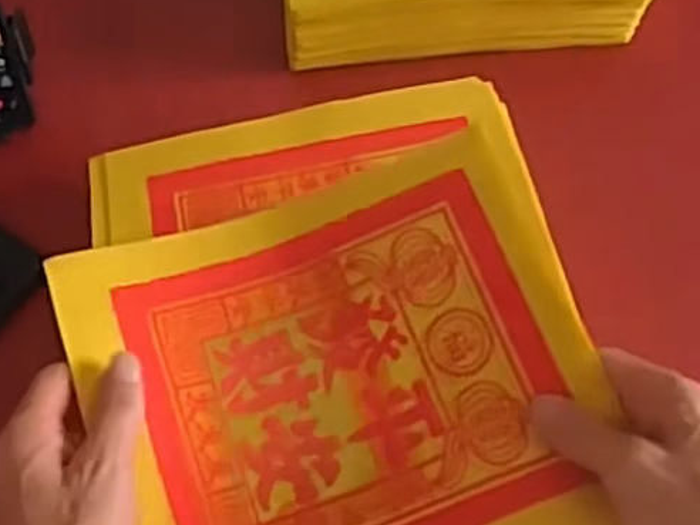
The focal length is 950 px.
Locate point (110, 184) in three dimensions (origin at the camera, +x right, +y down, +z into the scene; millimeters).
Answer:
(-151, -49, 592)

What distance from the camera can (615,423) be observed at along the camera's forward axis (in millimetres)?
459

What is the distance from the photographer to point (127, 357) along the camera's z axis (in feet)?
1.546

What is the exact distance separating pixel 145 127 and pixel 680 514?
46.6cm

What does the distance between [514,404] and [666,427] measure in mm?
78

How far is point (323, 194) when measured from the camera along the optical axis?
1.762 ft

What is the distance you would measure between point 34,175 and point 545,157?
0.372 m

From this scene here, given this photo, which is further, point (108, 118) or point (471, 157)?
point (108, 118)

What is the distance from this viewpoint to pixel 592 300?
0.658 meters

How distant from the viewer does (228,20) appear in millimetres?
760

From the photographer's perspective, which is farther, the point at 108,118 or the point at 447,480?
the point at 108,118

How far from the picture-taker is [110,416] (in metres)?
0.445

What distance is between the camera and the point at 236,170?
1.963 feet

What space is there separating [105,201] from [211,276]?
0.111 m

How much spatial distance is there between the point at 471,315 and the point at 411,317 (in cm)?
3.2

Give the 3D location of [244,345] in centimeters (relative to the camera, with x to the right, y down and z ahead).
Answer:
(-5.7, 4.4, 50.9)

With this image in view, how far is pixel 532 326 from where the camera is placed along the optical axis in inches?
19.17

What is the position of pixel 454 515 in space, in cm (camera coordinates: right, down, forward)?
(5.1, 12.4, 47.0)

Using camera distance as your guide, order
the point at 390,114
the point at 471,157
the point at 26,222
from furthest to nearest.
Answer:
the point at 26,222, the point at 390,114, the point at 471,157

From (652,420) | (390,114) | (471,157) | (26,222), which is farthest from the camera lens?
(26,222)

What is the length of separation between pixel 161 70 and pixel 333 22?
0.499 feet

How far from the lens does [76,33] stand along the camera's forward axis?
74.2 cm

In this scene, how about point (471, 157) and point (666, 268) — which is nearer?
point (471, 157)
